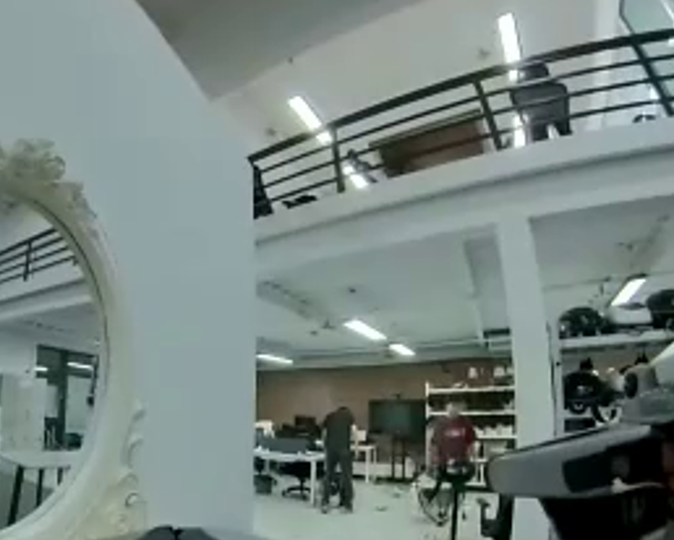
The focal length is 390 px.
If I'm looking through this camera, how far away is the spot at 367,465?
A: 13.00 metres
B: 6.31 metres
B
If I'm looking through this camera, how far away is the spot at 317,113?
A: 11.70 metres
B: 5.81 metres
B
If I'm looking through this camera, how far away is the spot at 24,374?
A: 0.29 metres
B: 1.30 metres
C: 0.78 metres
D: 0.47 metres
D
